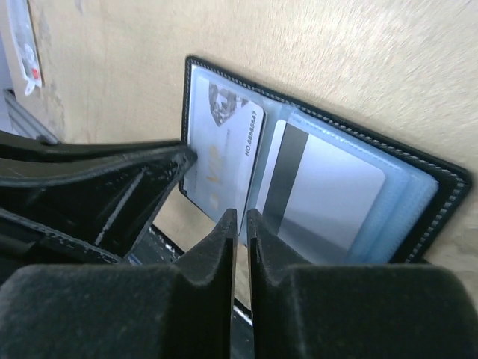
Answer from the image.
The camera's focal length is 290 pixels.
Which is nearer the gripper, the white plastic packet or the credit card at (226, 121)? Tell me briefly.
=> The credit card, it's closer.
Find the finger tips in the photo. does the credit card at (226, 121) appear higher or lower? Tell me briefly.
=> In the photo, the credit card at (226, 121) appears higher than the finger tips.
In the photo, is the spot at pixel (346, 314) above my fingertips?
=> No.
